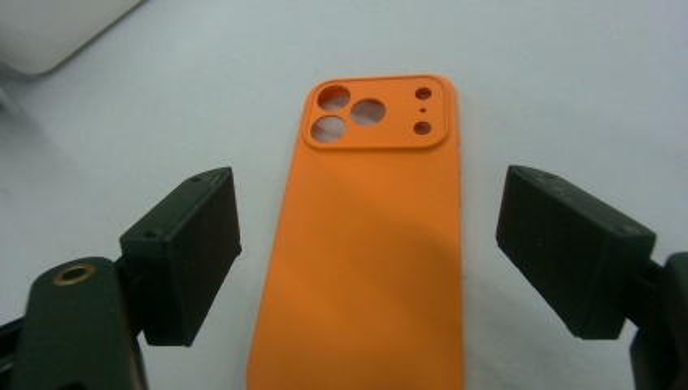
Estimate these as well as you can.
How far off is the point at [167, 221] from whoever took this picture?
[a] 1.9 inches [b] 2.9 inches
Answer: b
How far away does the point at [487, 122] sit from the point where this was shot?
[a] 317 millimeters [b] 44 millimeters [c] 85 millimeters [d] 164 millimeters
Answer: d
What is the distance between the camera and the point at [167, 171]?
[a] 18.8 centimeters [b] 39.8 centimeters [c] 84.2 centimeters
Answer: a
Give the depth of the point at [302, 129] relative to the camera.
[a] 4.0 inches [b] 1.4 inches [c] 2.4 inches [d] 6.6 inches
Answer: d
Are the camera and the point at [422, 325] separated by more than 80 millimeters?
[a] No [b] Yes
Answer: b
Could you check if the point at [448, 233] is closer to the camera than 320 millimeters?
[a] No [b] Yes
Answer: b
